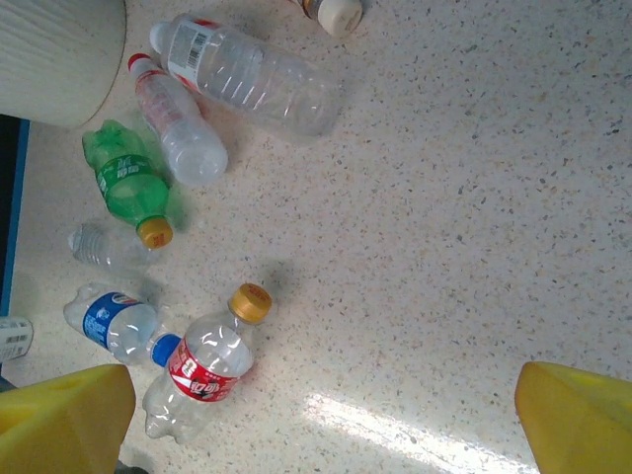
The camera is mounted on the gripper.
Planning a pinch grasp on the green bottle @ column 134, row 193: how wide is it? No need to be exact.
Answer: It's about 6cm across.
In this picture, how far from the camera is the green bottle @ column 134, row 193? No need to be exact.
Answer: Depth: 38cm.
